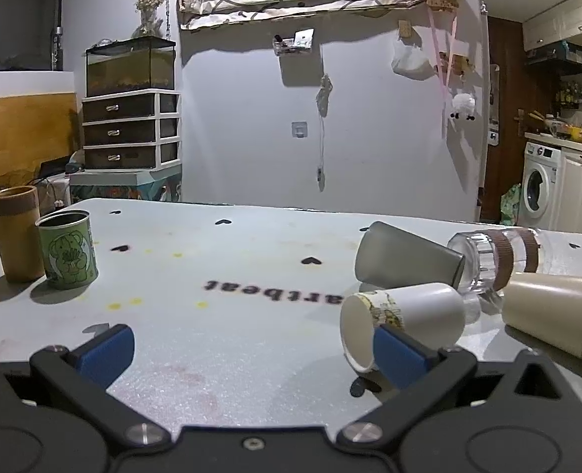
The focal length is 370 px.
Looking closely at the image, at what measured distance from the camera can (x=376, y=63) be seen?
1.129m

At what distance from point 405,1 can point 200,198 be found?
1056mm

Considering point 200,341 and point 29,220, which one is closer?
point 200,341

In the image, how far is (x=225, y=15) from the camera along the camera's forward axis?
1.129 meters

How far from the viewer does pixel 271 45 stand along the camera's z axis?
1174 millimetres

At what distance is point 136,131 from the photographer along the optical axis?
115.1cm

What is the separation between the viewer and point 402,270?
14.98 inches

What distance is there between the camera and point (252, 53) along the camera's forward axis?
119.8cm

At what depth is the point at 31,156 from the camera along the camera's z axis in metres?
1.165

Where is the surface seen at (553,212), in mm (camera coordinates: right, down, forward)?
(1890, -166, 2165)

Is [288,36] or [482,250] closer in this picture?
[482,250]

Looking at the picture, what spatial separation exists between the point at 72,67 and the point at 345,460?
5.857ft

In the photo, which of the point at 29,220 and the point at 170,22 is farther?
the point at 170,22

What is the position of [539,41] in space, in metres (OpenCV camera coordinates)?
(2.105, -1.582, 2.232)

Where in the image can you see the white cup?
(403, 318)

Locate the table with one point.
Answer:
(249, 238)

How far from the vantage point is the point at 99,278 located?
16.60 inches

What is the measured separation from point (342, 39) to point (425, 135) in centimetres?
43.1

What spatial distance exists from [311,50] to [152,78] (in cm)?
55.3
